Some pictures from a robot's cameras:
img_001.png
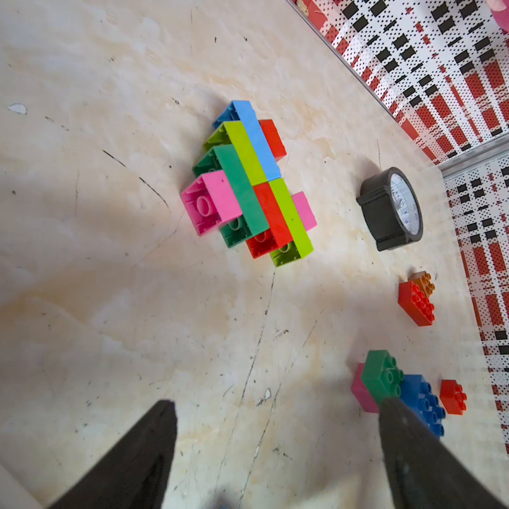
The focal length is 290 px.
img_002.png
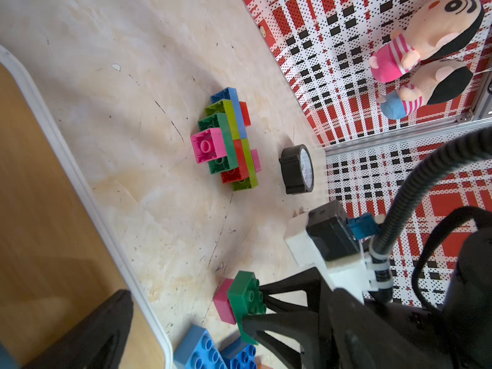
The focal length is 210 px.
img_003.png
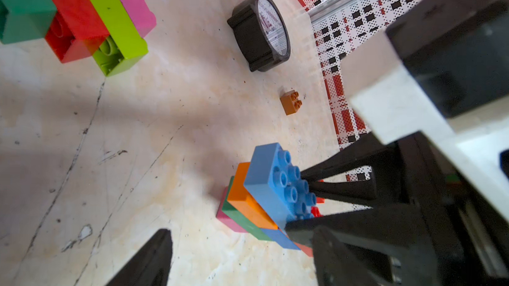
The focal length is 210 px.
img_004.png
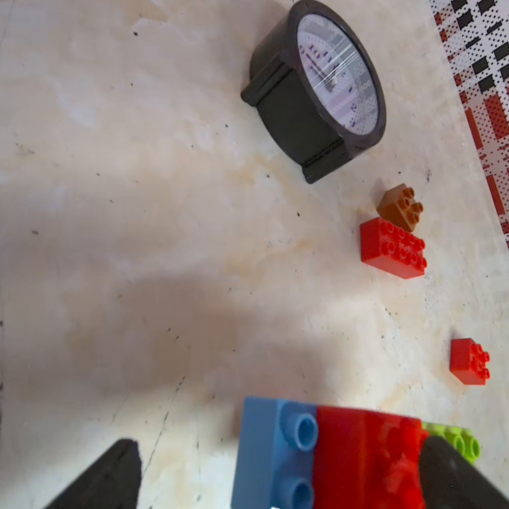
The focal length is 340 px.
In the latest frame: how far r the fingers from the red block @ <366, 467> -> 0.026 meters
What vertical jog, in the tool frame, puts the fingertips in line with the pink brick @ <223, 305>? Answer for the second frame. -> 0.130 meters down
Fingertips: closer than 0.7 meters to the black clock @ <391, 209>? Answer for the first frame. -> yes
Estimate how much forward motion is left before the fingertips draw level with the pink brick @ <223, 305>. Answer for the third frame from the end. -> 0.086 meters
